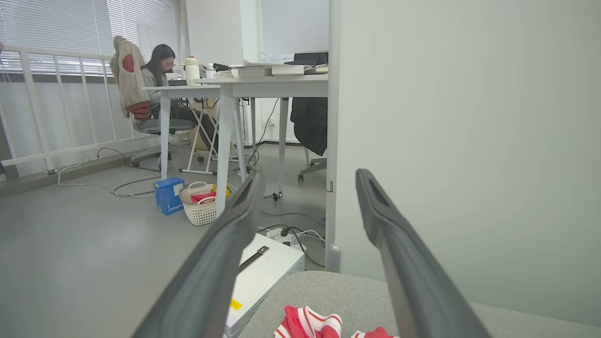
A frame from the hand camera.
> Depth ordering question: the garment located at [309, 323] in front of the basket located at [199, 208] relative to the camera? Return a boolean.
True
